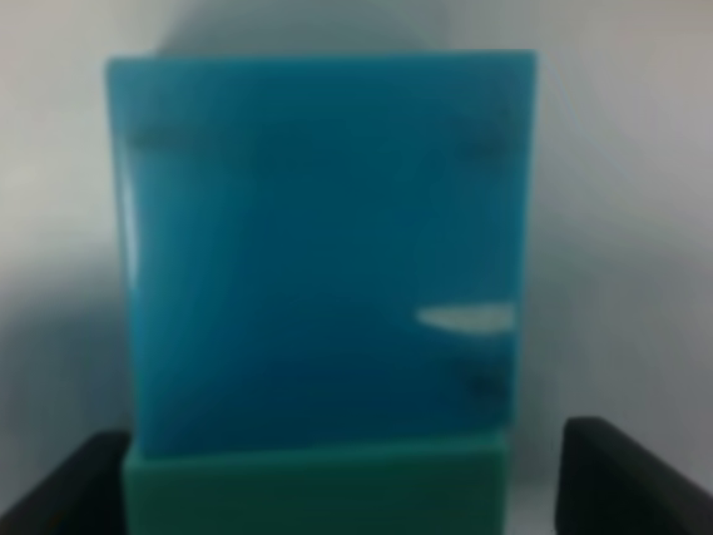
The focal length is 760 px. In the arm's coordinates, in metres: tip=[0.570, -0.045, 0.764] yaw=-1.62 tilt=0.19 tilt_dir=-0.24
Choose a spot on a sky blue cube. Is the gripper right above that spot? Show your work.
Sky blue cube: pixel (318, 251)
Spot straight below the gripper: (330, 460)
Error right in the picture ≈ -0.005 m
Error up in the picture ≈ 0.040 m
Picture right, in the arm's axes = (cos(yaw), sin(yaw)) = (cos(-1.62), sin(-1.62)) = (-0.049, -0.999)
Picture up, in the arm's axes = (-sin(yaw), cos(yaw)) = (0.999, -0.049)
Move = error right × picture right + error up × picture up = -0.005 × (-0.049, -0.999) + 0.040 × (0.999, -0.049) = (0.040, 0.003) m
Target = tip + move = (0.570, -0.045) + (0.040, 0.003) = (0.610, -0.042) m
Distance to move = √(0.040² + 0.003²) = 0.040 m
Lined up (within 0.02 m)? 0.040 ≥ 0.02, so no
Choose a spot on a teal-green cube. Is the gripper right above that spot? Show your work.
Teal-green cube: pixel (312, 508)
Spot straight below the gripper: (330, 460)
Error right in the picture ≈ -0.005 m
Error up in the picture ≈ 0.010 m (measured parallel to the ground, though from here the point appears below the landing spot)
Picture right, in the arm's axes = (cos(yaw), sin(yaw)) = (cos(-1.62), sin(-1.62)) = (-0.049, -0.999)
Picture up, in the arm's axes = (-sin(yaw), cos(yaw)) = (0.999, -0.049)
Move = error right × picture right + error up × picture up = -0.005 × (-0.049, -0.999) + 0.010 × (0.999, -0.049) = (0.010, 0.005) m
Target = tip + move = (0.570, -0.045) + (0.010, 0.005) = (0.580, -0.040) m
Distance to move = √(0.010² + 0.005²) = 0.011 m
Lined up (within 0.02 m)? 0.011 < 0.02, so yes
